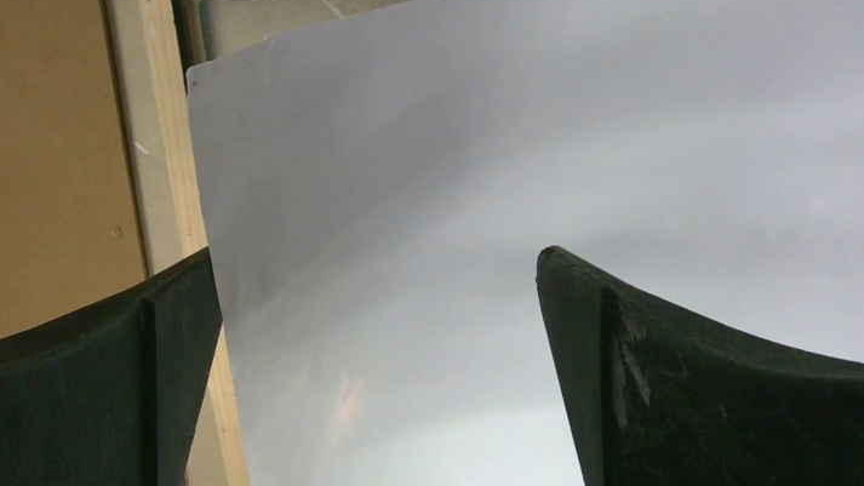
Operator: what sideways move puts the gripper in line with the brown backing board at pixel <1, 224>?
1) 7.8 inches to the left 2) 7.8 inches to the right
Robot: 1
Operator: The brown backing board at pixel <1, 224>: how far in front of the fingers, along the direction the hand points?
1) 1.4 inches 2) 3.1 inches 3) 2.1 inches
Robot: 2
